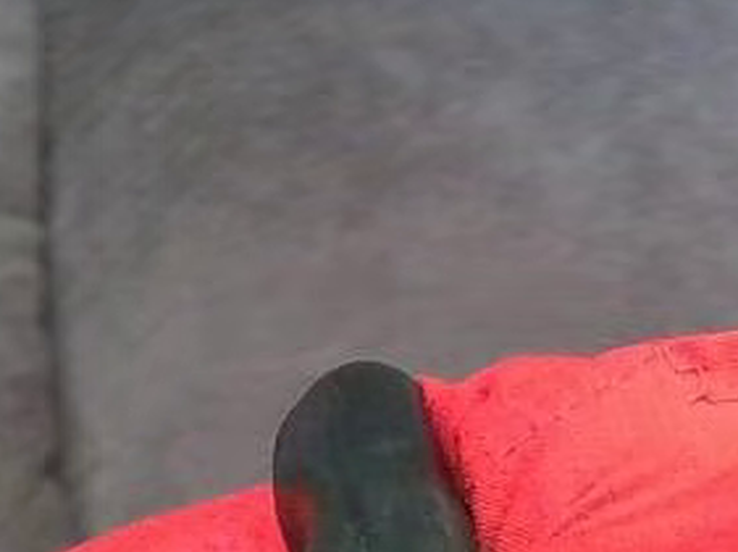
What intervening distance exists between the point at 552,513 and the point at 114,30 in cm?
42.2

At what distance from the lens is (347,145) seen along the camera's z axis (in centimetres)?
39.3

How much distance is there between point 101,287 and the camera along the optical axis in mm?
376

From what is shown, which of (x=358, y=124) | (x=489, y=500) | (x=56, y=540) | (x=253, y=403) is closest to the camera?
(x=489, y=500)

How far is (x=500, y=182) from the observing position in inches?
14.80

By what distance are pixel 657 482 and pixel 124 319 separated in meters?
0.315

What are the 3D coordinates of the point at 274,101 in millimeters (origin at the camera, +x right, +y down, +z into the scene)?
(-35, -65, 412)

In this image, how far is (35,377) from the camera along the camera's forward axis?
0.328 m

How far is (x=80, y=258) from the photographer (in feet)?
1.272

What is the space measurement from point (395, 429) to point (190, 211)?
31.9 centimetres

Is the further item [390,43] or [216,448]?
[390,43]

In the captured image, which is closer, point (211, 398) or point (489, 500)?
point (489, 500)

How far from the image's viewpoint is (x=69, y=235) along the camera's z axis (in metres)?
0.396

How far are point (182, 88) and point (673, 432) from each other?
374mm

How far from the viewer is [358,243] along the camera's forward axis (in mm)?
368

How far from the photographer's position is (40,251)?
37.2 cm

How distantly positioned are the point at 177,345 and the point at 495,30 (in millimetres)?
175

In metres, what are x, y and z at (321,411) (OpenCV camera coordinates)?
(-0.004, 0.011, 0.084)

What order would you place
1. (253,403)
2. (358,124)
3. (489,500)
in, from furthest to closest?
(358,124) → (253,403) → (489,500)

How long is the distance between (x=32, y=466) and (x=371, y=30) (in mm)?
218

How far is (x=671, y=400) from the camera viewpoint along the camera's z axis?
0.080 meters

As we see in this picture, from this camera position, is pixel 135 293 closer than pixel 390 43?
Yes

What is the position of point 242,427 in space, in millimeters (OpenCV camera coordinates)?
(-40, 48, 337)
